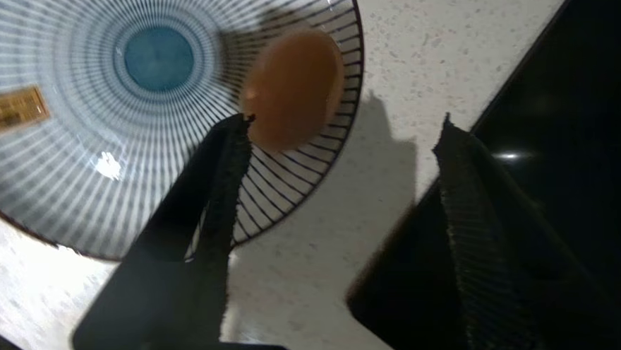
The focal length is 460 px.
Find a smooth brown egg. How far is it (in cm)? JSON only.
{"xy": [296, 76], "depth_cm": 17.0}
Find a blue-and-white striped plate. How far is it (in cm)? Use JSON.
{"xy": [114, 2], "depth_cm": 20.9}
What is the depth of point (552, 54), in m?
0.267
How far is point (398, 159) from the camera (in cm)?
24.7
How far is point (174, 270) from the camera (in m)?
0.080
